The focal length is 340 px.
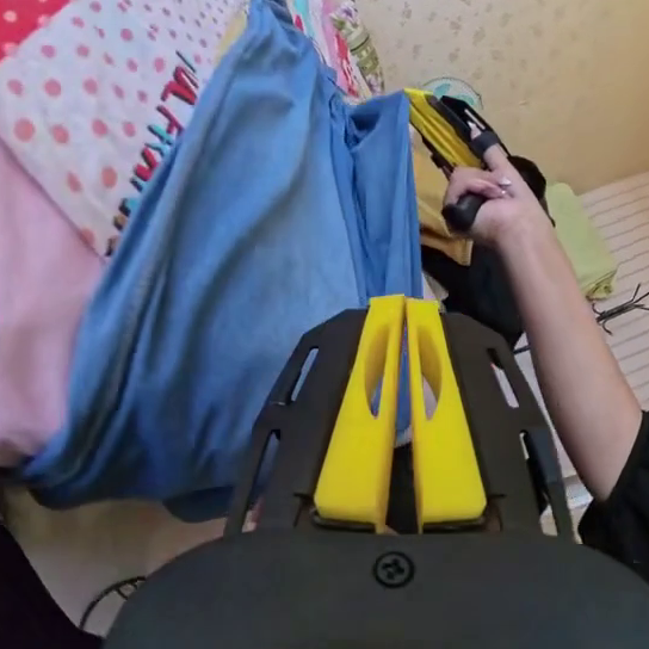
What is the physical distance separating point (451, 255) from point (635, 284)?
2.45 metres

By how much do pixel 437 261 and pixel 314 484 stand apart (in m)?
0.86

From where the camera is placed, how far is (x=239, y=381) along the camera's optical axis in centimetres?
20.0

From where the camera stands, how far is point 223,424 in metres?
0.19

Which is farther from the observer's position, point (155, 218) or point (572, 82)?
point (572, 82)

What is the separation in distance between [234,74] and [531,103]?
234.4 centimetres

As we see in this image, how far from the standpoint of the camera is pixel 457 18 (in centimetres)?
122.1

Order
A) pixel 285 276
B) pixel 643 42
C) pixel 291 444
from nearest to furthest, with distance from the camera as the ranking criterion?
pixel 291 444 → pixel 285 276 → pixel 643 42

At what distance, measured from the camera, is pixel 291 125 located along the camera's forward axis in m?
0.32

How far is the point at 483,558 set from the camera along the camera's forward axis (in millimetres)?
44

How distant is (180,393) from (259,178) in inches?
6.60

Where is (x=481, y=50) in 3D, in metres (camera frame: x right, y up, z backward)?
(0.791, 1.568, -1.372)

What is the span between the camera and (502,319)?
3.033 ft

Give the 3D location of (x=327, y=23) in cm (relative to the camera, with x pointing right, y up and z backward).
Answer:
(-7.1, 121.7, -105.7)

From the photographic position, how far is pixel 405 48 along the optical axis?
4.637 ft

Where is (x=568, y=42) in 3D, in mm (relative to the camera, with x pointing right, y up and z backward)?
(1326, 1708, -1183)

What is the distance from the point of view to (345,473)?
7.0 centimetres

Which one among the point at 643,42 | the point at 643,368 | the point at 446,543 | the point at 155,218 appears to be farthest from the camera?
the point at 643,368

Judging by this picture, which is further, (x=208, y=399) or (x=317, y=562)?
(x=208, y=399)

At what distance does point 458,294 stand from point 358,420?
92.4 cm

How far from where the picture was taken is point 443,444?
0.07 meters

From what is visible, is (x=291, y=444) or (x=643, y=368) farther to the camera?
(x=643, y=368)

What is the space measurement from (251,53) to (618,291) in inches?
117.92
